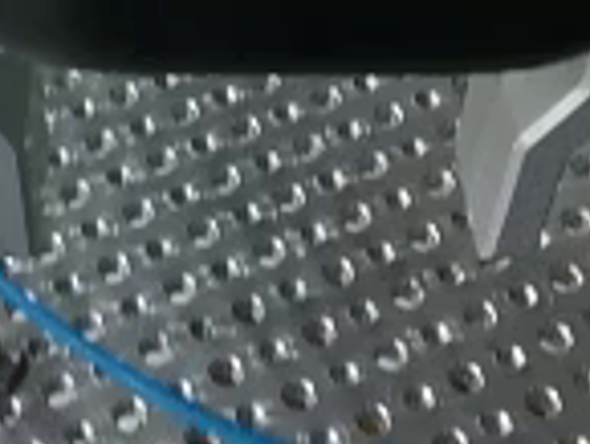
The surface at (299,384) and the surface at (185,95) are 10.3cm apart.
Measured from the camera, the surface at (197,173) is 36.8cm away.
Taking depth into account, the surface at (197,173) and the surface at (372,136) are 5.5cm apart.
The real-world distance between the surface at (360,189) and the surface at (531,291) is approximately 5.6cm.
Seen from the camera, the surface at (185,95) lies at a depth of 38.5cm.
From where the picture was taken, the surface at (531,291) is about 35.5cm away.
